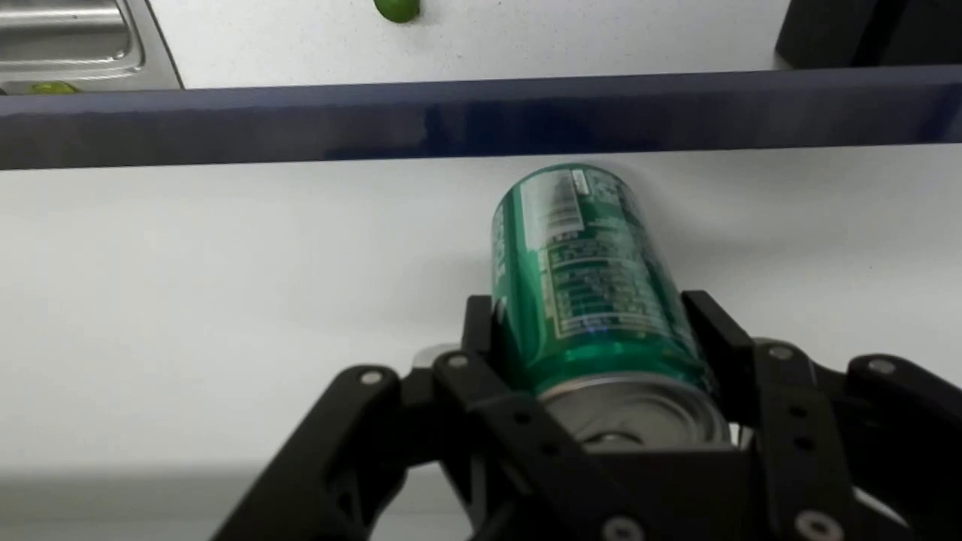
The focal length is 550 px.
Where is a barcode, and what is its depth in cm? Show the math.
Location: (549, 197)
Opposite edges: (523, 214), (577, 202)
Size in the image = sqrt((577 - 523)^2 + (214 - 202)^2) = 55 px
Physical size: about 1.7 cm
Depth = focal length * physical size / size in the image = 550 * 1.7 / 55 = 17.0 cm
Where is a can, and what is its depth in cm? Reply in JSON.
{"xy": [599, 352], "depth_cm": 12.3}
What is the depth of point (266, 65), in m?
0.852
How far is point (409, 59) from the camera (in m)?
0.848
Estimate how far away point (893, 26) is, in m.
0.602
